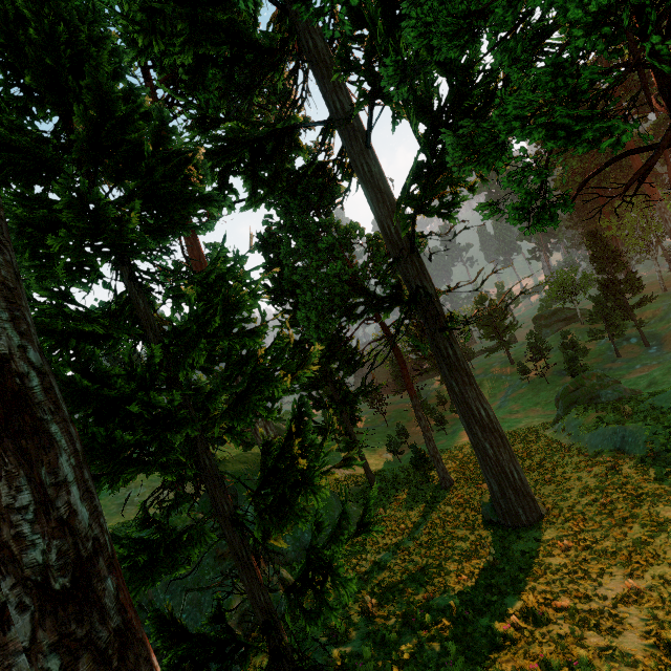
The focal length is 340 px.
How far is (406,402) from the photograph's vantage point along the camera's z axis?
2498 inches

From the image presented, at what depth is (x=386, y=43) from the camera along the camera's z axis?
982 centimetres

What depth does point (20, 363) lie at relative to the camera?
175 cm

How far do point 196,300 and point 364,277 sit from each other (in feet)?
49.9

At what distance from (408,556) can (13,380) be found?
1830 centimetres

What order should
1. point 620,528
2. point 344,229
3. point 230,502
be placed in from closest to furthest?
point 230,502
point 620,528
point 344,229

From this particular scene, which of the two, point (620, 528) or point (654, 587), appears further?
point (620, 528)

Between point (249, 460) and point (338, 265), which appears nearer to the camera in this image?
point (338, 265)

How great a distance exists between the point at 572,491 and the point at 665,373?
83.2ft

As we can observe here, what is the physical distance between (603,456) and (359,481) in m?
19.8

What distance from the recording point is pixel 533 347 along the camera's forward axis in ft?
148

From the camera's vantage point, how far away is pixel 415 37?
294 inches

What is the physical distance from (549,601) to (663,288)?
65682mm

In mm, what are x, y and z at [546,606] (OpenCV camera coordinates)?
(6317, 8103, 10031)

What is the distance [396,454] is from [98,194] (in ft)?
131

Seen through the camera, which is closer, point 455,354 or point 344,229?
point 455,354

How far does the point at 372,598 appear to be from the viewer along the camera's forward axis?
12.7 metres

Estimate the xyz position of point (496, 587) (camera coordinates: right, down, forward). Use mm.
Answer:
(5516, 8643, 11500)

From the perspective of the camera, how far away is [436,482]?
90.1ft

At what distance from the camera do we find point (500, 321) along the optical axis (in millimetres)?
57625

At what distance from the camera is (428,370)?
56125mm

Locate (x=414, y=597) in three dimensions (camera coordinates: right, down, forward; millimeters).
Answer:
(2999, 9911, 12711)

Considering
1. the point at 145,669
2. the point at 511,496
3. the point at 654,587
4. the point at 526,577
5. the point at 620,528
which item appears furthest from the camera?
the point at 511,496
